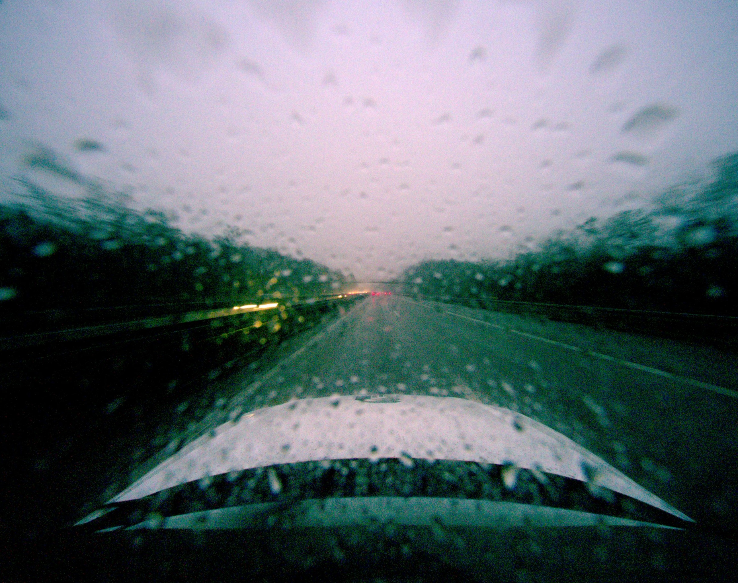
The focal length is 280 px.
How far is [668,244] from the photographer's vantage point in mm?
30423

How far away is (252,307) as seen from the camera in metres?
18.7

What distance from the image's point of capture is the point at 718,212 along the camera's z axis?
100 feet

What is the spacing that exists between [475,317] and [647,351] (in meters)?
8.47

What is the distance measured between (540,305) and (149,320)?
704 inches

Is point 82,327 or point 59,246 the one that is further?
point 59,246

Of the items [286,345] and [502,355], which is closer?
[502,355]

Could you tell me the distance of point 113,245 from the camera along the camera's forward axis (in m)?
36.9

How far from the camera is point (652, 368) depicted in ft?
17.3

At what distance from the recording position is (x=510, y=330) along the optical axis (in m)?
10.6

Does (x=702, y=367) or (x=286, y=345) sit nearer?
(x=702, y=367)

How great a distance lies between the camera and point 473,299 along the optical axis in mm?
23477

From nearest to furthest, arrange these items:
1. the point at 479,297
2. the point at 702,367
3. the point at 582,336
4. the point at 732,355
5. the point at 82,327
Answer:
the point at 82,327 → the point at 702,367 → the point at 732,355 → the point at 582,336 → the point at 479,297

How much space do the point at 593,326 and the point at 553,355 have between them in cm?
667

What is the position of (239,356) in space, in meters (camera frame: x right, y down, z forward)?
(-3.02, 1.48, 6.17)

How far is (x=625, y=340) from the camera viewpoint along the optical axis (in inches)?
320

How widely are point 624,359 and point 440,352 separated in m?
3.87

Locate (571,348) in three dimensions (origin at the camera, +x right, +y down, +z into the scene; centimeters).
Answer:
(524, 153, 733)

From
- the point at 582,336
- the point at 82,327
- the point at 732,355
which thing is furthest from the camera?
the point at 582,336

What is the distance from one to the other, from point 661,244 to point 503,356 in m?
38.8

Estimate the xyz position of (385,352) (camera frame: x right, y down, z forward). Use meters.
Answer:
(0.30, 1.55, 6.95)

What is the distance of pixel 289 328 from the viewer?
10.4 metres

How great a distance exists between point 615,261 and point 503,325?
3196 cm
